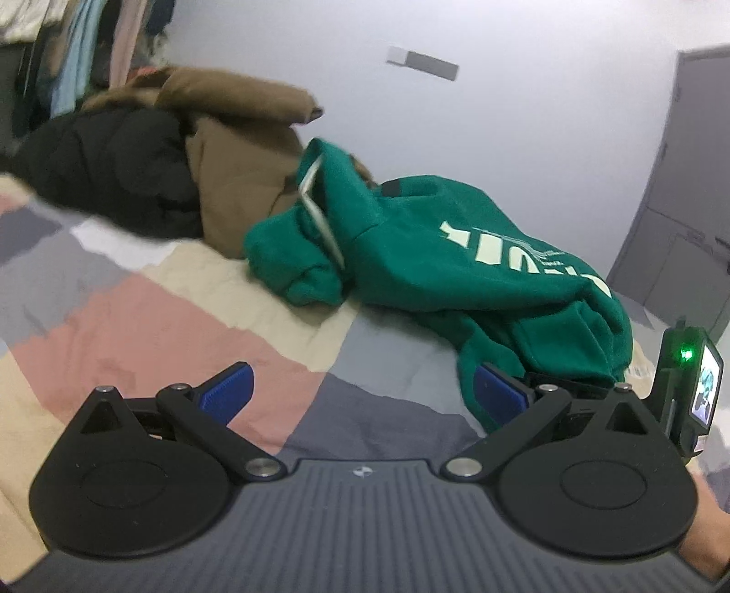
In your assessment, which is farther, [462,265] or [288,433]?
[462,265]

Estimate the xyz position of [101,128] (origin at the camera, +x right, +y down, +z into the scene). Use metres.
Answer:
(-0.398, -0.244, 0.356)

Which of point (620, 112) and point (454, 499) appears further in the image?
point (620, 112)

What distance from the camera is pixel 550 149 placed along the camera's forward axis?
152.1 cm

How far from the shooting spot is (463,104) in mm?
1504

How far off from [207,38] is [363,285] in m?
2.048

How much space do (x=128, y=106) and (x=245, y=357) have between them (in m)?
0.479

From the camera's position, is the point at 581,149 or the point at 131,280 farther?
the point at 581,149

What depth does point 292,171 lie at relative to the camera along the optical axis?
46.8cm

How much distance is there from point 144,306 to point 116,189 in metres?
0.186

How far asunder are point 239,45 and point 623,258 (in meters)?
2.530

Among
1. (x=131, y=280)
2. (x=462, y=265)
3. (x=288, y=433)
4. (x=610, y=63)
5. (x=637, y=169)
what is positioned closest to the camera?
(x=288, y=433)

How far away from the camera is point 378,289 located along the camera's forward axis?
37.0 centimetres

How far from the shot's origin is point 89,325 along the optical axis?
238mm

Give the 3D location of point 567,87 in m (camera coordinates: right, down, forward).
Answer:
(1.060, -1.083, 1.356)

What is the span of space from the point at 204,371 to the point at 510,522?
0.256 m

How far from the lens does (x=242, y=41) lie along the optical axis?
145.6 cm

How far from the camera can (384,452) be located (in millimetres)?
235

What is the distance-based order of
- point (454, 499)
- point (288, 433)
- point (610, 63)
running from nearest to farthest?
point (454, 499) < point (288, 433) < point (610, 63)

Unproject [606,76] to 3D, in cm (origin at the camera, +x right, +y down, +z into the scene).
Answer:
(132.0, -119.0, 126.8)

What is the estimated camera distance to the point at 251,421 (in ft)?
0.736

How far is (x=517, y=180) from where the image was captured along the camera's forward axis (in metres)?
1.623

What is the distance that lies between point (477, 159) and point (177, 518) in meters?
1.827
